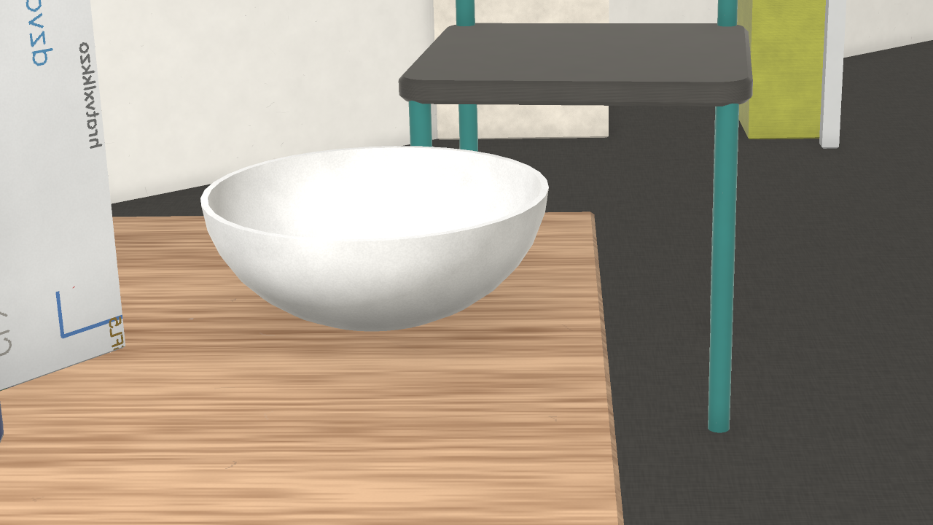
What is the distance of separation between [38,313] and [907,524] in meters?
1.37

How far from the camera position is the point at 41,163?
0.59 meters

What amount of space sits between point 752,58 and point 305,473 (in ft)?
9.87

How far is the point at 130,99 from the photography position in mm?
3080

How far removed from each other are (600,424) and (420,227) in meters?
0.20

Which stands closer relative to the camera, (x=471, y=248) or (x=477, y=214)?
(x=471, y=248)

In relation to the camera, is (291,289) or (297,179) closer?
(291,289)

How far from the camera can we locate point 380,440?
54.7 centimetres

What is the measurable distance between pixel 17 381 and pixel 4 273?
0.04 metres

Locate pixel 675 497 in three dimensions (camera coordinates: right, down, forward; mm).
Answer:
(247, 278, 1846)

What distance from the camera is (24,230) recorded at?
0.59 m

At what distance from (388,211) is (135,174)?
248.2 centimetres

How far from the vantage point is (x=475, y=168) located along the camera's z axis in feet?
2.35

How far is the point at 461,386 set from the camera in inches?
23.27

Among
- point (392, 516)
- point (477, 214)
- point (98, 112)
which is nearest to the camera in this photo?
point (392, 516)

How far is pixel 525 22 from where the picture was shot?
11.293ft

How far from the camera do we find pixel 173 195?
3159 mm

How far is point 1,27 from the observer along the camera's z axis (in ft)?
1.86

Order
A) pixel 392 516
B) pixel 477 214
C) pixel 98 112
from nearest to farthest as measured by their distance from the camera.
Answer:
pixel 392 516, pixel 98 112, pixel 477 214

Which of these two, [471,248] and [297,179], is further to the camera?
[297,179]

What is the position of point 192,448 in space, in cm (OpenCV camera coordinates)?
(-9.6, 6.5, 54.5)

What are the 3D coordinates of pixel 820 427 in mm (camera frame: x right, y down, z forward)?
(459, 214, 2021)
